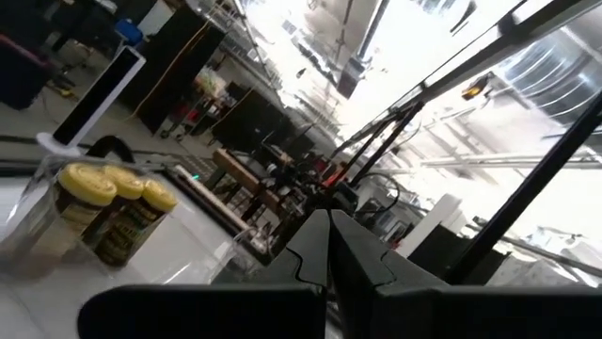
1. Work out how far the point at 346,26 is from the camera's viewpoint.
3.73 meters
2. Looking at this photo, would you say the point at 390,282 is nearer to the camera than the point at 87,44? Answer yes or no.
Yes
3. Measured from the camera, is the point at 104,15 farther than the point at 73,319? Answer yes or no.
Yes
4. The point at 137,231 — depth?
0.37 meters
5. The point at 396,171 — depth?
4.59 meters
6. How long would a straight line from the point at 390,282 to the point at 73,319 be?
0.35 meters
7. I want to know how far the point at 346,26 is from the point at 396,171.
2.16 meters
